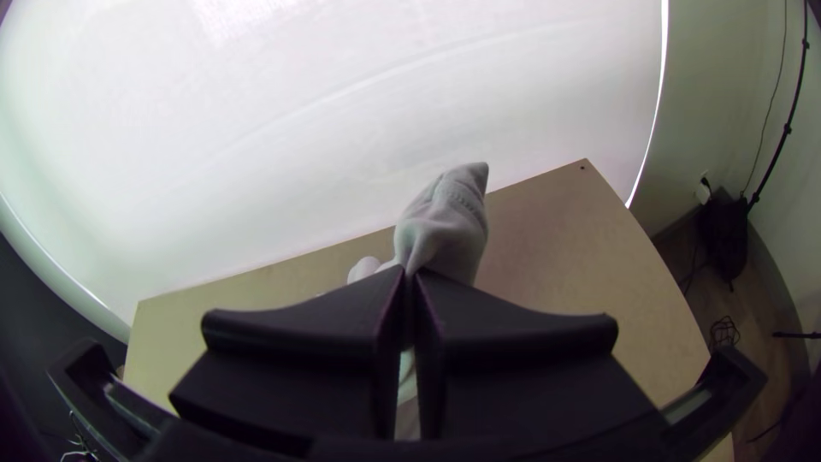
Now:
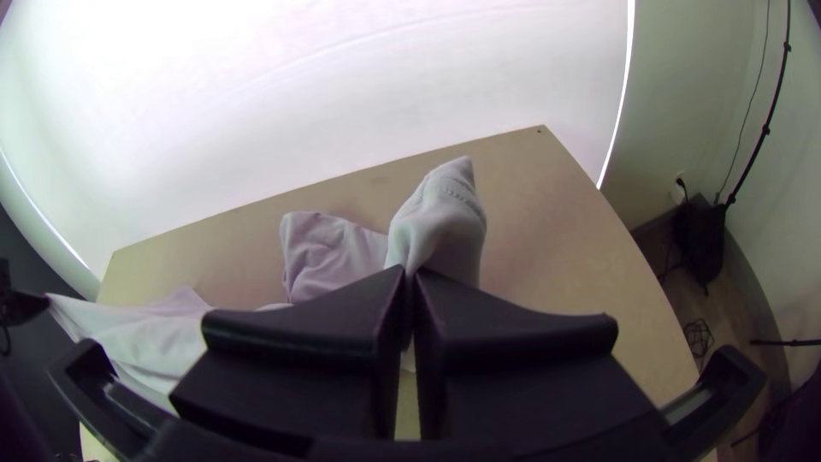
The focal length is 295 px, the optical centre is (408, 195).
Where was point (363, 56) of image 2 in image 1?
[392, 103]
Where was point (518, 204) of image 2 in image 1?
[568, 260]
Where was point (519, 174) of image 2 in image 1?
[566, 224]
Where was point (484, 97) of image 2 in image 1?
[522, 133]
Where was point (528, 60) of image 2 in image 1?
[567, 90]
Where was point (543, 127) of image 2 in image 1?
[585, 162]
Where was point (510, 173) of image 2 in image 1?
[557, 222]
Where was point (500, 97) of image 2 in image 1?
[539, 131]
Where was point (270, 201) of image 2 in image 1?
[302, 259]
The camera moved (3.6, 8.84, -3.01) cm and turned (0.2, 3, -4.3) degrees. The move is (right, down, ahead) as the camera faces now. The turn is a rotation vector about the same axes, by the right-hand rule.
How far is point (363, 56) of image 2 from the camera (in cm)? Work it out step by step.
In image 1: (392, 103)
Lens distortion: too large to triangulate
Depth ~ 41.0 cm
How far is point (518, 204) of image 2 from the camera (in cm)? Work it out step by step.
In image 1: (568, 260)
Lens distortion: too large to triangulate
Depth ~ 37.9 cm
